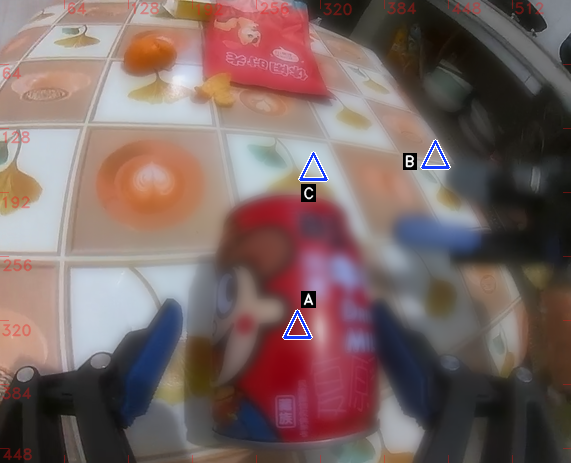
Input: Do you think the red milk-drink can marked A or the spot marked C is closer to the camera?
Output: The red milk-drink can marked A.
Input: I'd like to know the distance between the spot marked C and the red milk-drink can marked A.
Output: 153 mm.
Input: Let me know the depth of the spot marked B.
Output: 327 mm.
